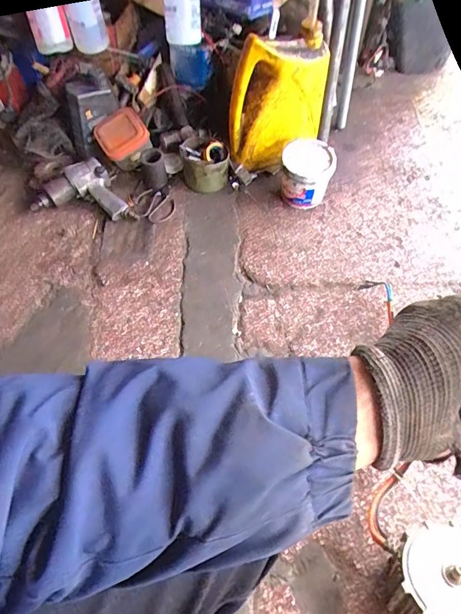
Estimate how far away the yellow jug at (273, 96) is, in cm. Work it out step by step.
Endpoints: (319, 21), (249, 172)
Physical size ≈ 39.4 cm
Size in the image = √((319 - 249)² + (172 - 21)²) = 166 px
Focal length ≈ 420 px
Distance from the camera = focal length × physical size / size in the image = 420 × 39.4 / 166 = 99.7 cm
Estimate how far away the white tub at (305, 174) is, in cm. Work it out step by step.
Endpoints: (307, 138), (307, 209)
Physical size ≈ 17.0 cm
Size in the image = 209 - 138 = 71 px
Distance from the camera = focal length × physical size / size in the image = 420 × 17.0 / 71 = 100.6 cm
